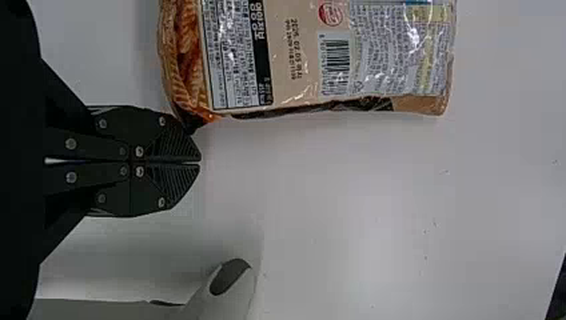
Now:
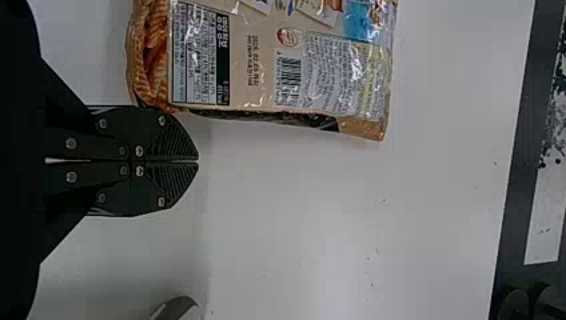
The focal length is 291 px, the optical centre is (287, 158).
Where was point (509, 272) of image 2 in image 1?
out of view
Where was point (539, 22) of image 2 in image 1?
out of view
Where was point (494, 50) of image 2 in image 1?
out of view
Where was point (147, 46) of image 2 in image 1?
moved
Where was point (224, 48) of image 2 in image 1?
moved
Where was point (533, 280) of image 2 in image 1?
out of view
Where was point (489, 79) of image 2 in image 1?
out of view
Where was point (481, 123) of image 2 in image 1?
out of view
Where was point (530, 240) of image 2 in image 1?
out of view
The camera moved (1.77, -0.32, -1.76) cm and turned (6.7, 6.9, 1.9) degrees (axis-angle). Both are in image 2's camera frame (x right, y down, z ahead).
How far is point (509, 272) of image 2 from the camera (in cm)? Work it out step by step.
Match in image 1: out of view, so can't triangulate
Depth by eye ≈ 175.7 cm
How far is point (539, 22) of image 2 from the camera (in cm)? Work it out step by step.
Match in image 1: out of view, so can't triangulate
Depth by eye ≈ 164.7 cm
